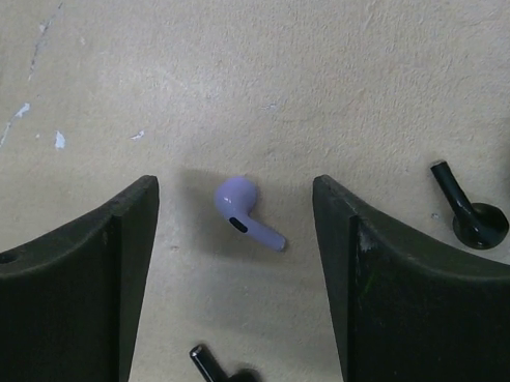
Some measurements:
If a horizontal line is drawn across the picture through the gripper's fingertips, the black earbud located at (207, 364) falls below it.
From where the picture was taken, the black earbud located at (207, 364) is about 17 cm away.
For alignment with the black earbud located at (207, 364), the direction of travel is left.
